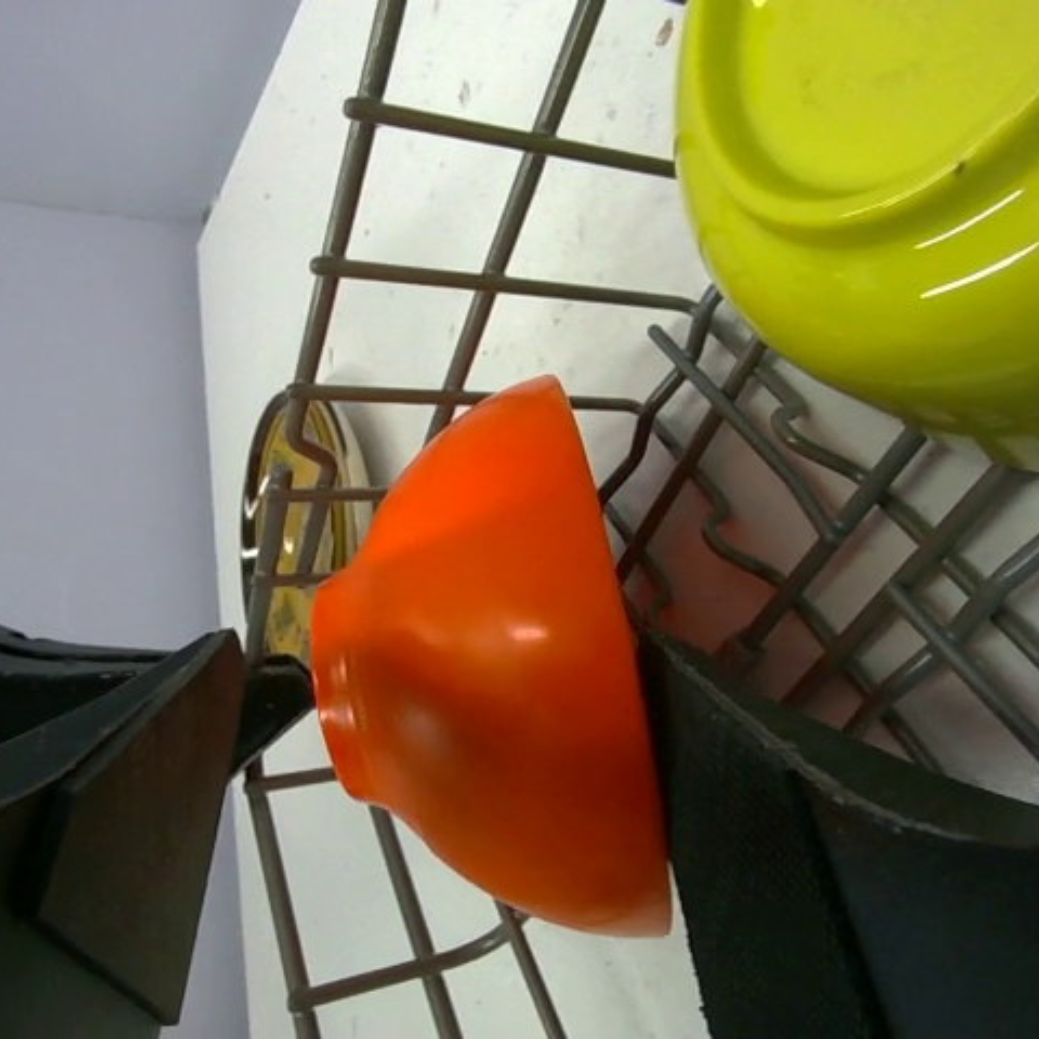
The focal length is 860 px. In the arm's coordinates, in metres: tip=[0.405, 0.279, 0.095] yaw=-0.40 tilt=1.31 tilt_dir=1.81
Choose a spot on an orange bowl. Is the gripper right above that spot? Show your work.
Orange bowl: at (479, 650)
Where the gripper would land: (431, 635)
Gap right in the picture ≈ 0.023 m
Gap up in the picture ≈ 0.000 m
Picture right, in the arm's axes = (cos(yaw), sin(yaw)) = (cos(-0.40), sin(-0.40)) = (0.921, -0.389)
Picture up, in the arm's axes = (-sin(yaw), cos(yaw)) = (0.389, 0.921)
Move = gap right × picture right + gap up × picture up = 0.023 × (0.921, -0.389) + 0.000 × (0.389, 0.921) = (0.021, -0.009) m
New position = tip + move = (0.405, 0.279) + (0.021, -0.009) = (0.426, 0.270) m
Length of the move = √(0.021² + (-0.009)²) = 0.023 m
Lined up (within 0.02 m)? 0.023 ≥ 0.02, so no
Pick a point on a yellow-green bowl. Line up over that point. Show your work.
Yellow-green bowl: at (899, 195)
Where the gripper would land: (431, 635)
Gap right in the picture ≈ 0.075 m
Gap up in the picture ≈ 0.053 m
Picture right, in the arm's axes = (cos(yaw), sin(yaw)) = (cos(-0.40), sin(-0.40)) = (0.921, -0.389)
Picture up, in the arm's axes = (-sin(yaw), cos(yaw)) = (0.389, 0.921)
Move = gap right × picture right + gap up × picture up = 0.075 × (0.921, -0.389) + 0.053 × (0.389, 0.921) = (0.090, 0.020) m
New position = tip + move = (0.405, 0.279) + (0.090, 0.020) = (0.495, 0.299) m
Length of the move = √(0.090² + 0.020²) = 0.092 m
Lined up to begin with (within 0.02 m)? 0.092 ≥ 0.02, so no
